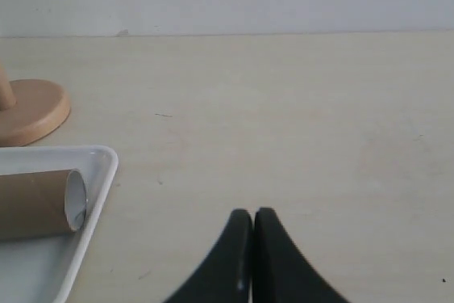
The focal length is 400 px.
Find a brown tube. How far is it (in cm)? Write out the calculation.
Location: (41, 204)
Edges: (39, 172), (44, 235)
Span in pixels = √((44 − 39)² + (235 − 172)²) = 63 px
True span ≈ 5.0 cm
Distance from the camera = focal length × true span / span in pixels = 400 × 5.0 / 63 = 31.7 cm
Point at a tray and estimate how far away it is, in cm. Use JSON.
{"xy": [39, 268], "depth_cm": 31.0}
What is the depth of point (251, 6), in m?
0.640
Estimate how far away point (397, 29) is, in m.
0.667
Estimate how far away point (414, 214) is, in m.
0.347
